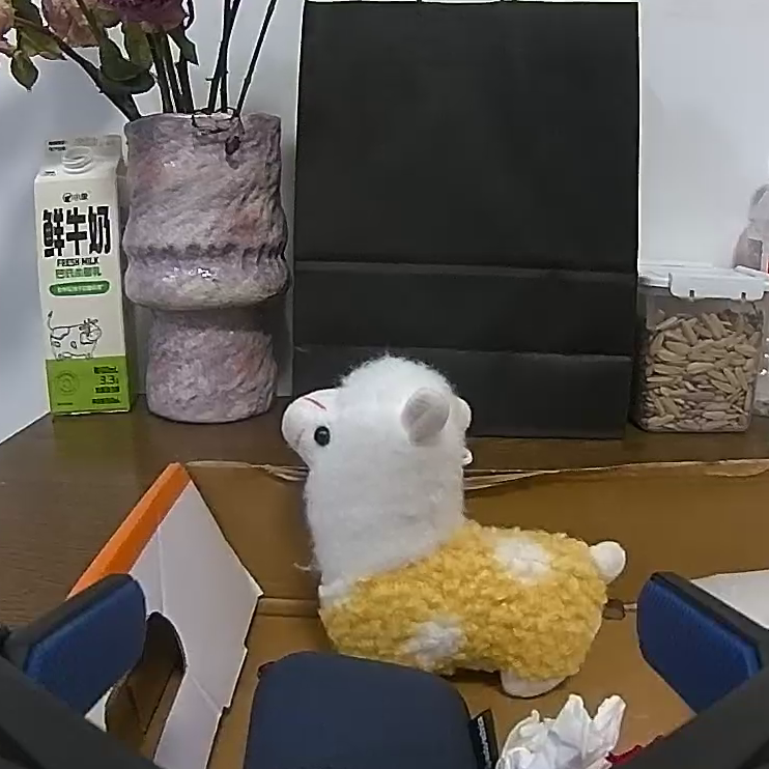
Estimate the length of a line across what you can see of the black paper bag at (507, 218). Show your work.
True size ≈ 25.4 cm
Edges: (293, 217), (638, 220)
Apparent size = √((638 − 293)² + (220 − 217)²) = 345 px
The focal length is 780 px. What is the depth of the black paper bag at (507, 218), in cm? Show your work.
Depth = focal length × true size ÷ apparent size = 780 × 25.4 ÷ 345 = 57.4 cm
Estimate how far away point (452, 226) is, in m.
0.554
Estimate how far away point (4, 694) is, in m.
0.074
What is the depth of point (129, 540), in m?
0.244
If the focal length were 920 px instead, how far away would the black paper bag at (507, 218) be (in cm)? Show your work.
Depth = focal length × true size ÷ apparent size = 920 × 25.4 ÷ 345 = 67.7 cm
